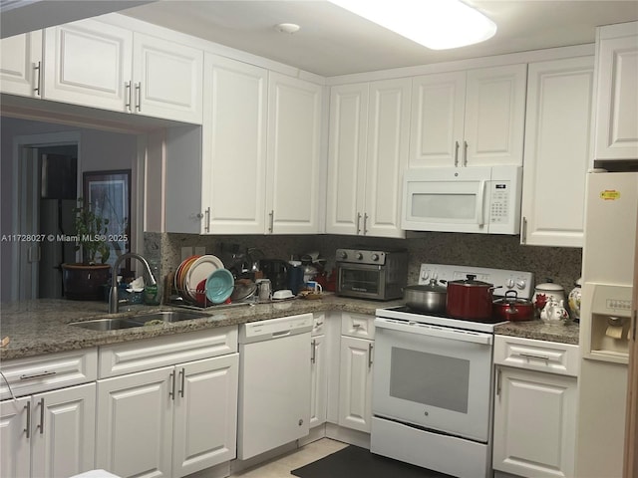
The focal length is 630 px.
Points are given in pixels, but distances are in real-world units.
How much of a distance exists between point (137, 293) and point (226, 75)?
1334 millimetres

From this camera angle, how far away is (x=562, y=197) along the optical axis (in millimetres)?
3377

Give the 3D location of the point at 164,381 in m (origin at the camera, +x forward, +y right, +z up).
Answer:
(2.97, -0.73, -0.68)

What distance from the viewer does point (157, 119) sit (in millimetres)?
3289

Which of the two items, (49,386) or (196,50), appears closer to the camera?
(49,386)

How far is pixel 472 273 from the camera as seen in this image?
3.92 meters

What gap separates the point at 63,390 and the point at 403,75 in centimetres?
267

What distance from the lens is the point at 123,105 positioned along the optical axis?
120 inches

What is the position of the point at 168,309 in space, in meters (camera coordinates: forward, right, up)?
(3.42, -0.82, -0.38)

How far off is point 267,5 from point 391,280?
76.0 inches

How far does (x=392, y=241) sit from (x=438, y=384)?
1.27 m

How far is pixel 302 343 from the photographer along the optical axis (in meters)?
3.74

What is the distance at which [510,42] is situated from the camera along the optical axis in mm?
3324

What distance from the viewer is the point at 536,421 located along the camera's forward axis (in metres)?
3.17

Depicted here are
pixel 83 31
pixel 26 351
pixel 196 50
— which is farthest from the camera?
pixel 196 50

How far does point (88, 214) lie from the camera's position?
11.7 ft

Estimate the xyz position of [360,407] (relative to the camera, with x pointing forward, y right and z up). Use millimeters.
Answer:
(3848, 253, -1034)

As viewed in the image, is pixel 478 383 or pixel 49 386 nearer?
pixel 49 386

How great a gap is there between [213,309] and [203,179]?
28.4 inches

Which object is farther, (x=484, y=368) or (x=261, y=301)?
(x=261, y=301)

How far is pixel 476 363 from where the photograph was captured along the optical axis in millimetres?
3297

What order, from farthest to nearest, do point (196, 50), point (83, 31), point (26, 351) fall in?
point (196, 50) > point (83, 31) > point (26, 351)

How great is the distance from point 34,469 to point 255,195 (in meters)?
1.93
